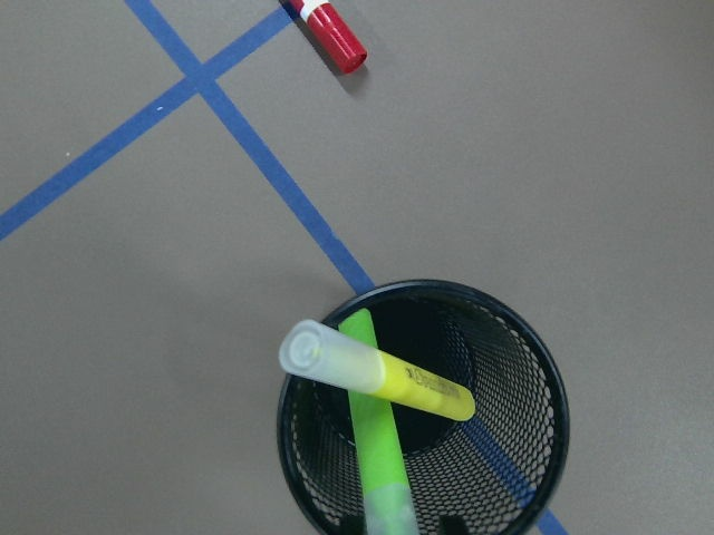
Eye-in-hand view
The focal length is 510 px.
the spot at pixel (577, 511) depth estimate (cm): 25.4
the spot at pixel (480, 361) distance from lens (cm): 23.8
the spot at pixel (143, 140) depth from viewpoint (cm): 25.5
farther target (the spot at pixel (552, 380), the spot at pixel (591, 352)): spot at pixel (591, 352)
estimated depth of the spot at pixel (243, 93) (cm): 25.8
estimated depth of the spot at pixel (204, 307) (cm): 25.2
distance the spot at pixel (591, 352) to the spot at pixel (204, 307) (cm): 19.4
